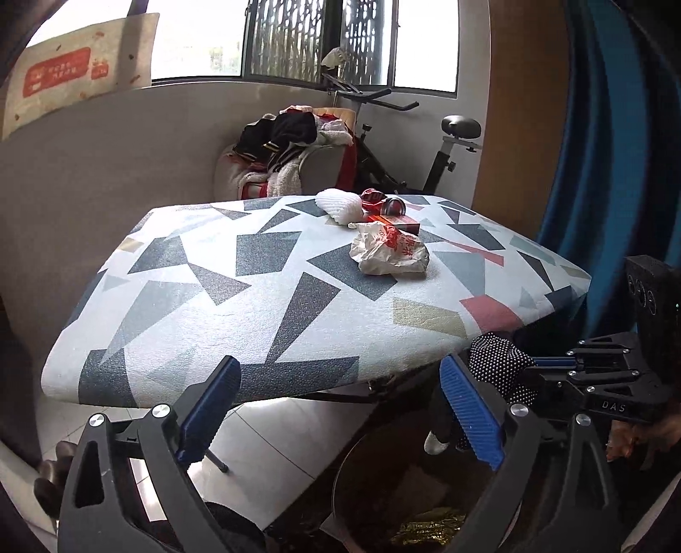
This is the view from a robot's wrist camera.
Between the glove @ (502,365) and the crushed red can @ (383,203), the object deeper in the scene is the crushed red can.
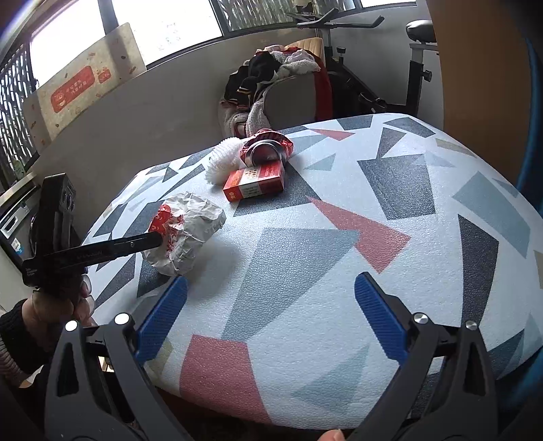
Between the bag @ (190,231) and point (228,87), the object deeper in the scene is point (228,87).
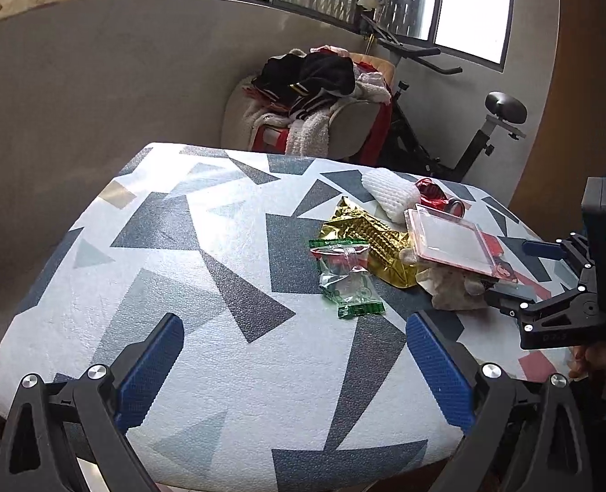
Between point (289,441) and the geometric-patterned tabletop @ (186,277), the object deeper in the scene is the geometric-patterned tabletop @ (186,277).
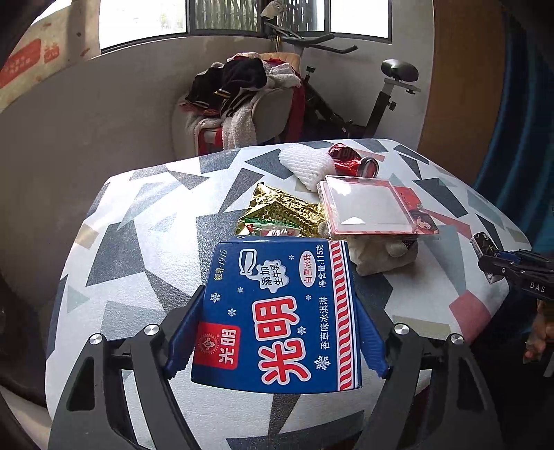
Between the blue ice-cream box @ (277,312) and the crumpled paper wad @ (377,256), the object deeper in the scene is the crumpled paper wad.
